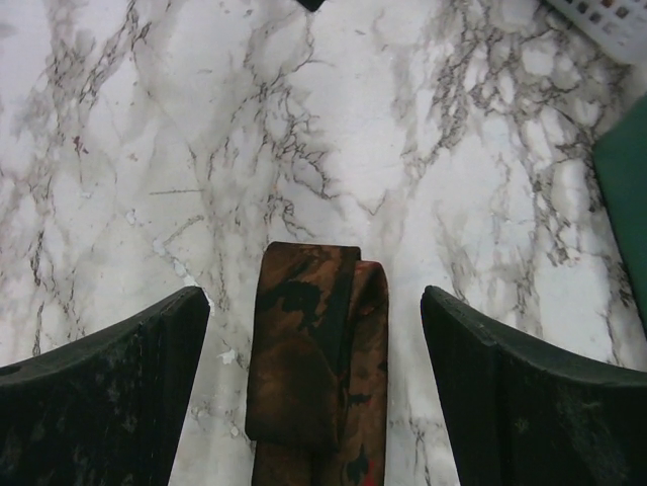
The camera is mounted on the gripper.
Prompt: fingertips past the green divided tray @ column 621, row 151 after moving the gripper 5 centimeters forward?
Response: No

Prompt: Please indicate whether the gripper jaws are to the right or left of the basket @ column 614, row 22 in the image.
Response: left

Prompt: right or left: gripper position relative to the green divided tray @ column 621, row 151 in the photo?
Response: left

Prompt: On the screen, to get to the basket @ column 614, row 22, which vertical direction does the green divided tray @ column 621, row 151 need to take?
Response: up

